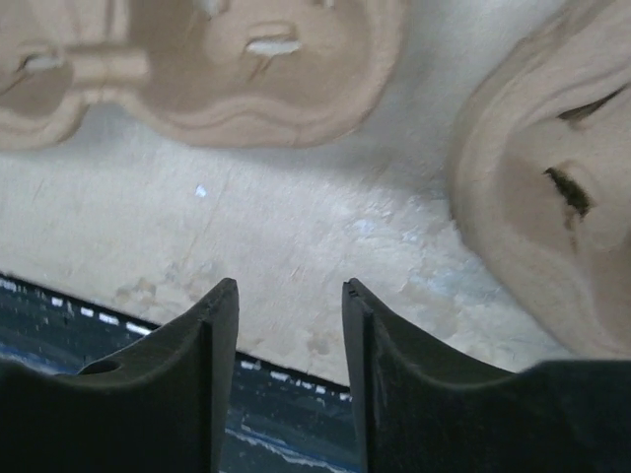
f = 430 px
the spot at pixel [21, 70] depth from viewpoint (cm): 19.4
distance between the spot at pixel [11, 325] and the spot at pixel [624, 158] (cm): 35.5
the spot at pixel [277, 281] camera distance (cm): 22.7
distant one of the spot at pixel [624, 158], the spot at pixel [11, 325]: spot at pixel [11, 325]
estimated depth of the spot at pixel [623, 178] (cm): 17.4
